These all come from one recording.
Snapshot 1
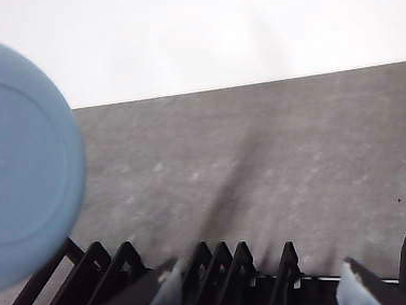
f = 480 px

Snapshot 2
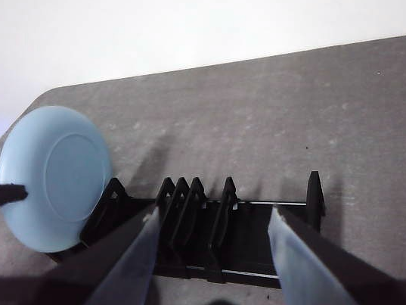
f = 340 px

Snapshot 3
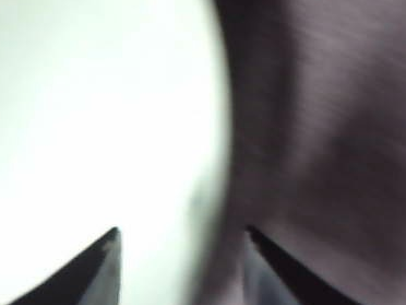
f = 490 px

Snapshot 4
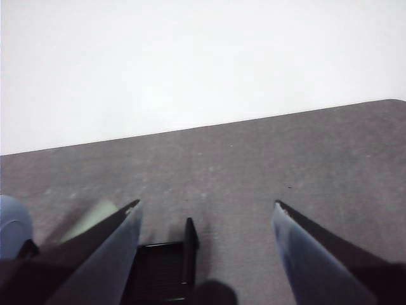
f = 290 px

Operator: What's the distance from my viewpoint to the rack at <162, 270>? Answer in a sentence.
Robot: I'd estimate 507 millimetres.
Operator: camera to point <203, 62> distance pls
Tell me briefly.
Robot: 748 millimetres from the camera.
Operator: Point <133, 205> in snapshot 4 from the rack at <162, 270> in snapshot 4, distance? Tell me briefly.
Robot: roughly 435 millimetres
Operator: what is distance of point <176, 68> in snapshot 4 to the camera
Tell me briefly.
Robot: Estimated at 758 millimetres.
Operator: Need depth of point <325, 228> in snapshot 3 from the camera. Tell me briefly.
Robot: 141 millimetres.
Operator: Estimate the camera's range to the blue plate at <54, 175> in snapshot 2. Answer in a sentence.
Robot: It's 417 millimetres away.
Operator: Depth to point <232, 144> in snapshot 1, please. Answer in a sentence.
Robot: It's roughly 732 millimetres from the lens.
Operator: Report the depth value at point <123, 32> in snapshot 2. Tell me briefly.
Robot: 827 millimetres, roughly.
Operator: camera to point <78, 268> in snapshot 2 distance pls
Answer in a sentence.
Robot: The camera is 84 millimetres from point <78, 268> in snapshot 2.
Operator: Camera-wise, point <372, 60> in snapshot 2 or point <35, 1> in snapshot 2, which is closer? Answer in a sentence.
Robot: Point <372, 60> in snapshot 2 is nearer.
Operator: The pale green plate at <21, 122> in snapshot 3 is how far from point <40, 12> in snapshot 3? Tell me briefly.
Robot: Looks like 43 millimetres.
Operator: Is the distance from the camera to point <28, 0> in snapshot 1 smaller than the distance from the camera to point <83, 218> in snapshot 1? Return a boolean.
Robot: false
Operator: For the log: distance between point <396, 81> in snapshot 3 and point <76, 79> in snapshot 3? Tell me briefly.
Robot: About 107 millimetres.
